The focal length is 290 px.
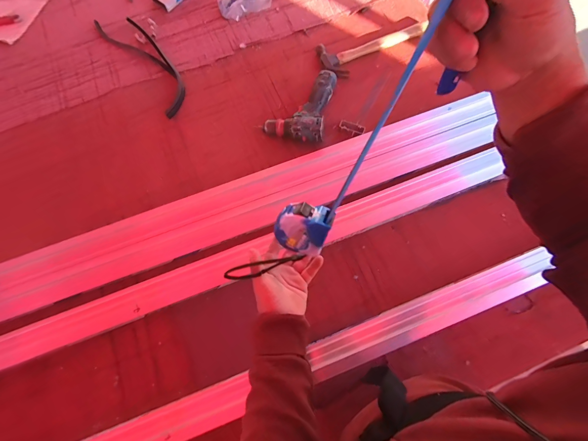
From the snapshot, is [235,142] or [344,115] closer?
[235,142]

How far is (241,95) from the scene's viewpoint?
2.660 feet

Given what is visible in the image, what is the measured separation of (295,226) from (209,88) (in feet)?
2.143

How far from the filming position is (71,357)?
2.048ft

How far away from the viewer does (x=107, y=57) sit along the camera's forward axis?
2.835ft

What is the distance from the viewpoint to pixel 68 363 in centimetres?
62.9

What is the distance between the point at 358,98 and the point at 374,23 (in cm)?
27.3

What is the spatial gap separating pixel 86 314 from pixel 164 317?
0.571 ft

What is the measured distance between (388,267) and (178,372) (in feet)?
1.697

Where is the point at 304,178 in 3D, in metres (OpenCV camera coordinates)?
(0.026, -0.107, 0.728)

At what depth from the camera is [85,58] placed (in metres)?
0.861

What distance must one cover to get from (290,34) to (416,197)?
2.070 feet

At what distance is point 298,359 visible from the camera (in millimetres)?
405

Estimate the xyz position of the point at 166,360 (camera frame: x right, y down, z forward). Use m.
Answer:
(-0.277, 0.304, 0.623)

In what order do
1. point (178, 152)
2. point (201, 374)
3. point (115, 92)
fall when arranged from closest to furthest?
point (201, 374), point (178, 152), point (115, 92)

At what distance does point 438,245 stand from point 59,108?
42.66 inches

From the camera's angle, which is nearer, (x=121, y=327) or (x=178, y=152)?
(x=121, y=327)

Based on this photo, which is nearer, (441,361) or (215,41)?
(441,361)

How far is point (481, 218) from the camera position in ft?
2.233

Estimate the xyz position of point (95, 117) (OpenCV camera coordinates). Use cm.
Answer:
(-55.7, -28.9, 80.7)

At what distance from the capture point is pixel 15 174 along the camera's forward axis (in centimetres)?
80.0

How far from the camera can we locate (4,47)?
34.43 inches

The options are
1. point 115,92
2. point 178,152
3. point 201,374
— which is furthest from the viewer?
point 115,92
